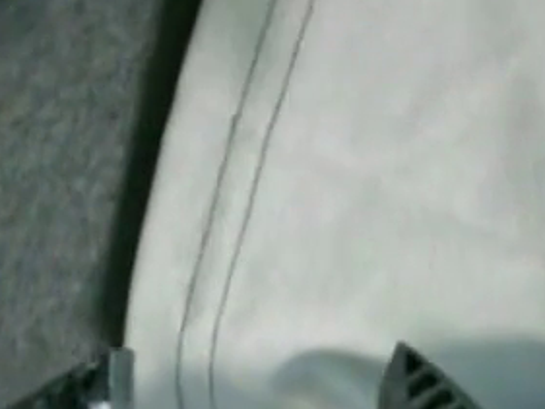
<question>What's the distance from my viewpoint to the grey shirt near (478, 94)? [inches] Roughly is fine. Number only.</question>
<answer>7</answer>
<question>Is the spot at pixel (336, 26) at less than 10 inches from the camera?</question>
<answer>yes</answer>
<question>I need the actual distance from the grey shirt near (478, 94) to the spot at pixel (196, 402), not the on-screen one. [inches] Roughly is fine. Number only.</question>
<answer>4</answer>
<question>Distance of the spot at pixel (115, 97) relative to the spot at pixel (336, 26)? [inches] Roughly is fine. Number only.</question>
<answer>2</answer>
